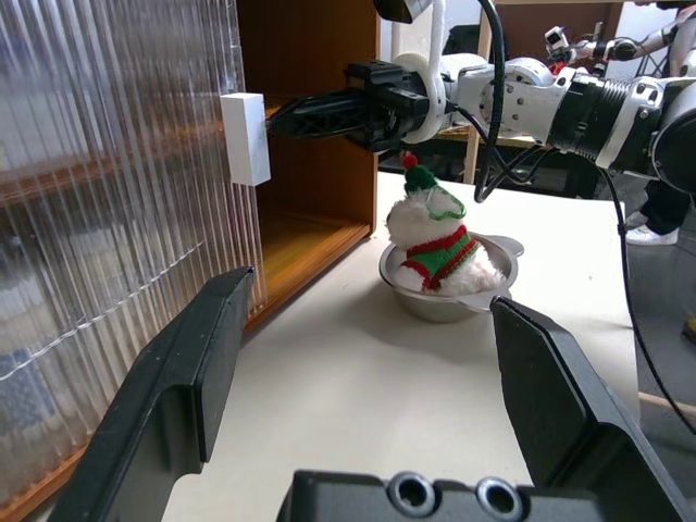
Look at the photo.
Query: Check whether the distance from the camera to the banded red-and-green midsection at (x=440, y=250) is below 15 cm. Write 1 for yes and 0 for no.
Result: 0
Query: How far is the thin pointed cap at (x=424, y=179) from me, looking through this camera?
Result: 37.6 cm
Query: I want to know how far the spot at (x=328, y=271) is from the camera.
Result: 45.8 cm
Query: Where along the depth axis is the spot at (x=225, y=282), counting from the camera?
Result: 9.4 cm
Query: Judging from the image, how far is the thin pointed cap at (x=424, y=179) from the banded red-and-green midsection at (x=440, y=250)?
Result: 6.4 cm
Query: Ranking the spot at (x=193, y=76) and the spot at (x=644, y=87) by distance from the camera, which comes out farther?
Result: The spot at (x=644, y=87)
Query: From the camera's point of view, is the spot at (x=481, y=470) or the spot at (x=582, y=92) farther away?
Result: The spot at (x=582, y=92)
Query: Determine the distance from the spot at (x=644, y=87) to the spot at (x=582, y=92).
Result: 3.9 cm
